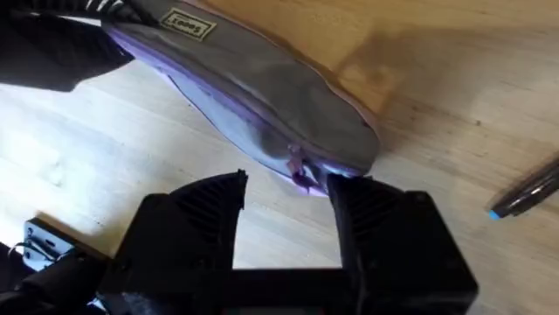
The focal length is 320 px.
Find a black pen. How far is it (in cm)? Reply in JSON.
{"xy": [527, 194], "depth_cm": 23.1}
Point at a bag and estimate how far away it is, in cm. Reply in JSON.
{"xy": [253, 79], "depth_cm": 21.8}
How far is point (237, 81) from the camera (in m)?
0.211
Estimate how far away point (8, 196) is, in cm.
41.9
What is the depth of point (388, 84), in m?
0.249
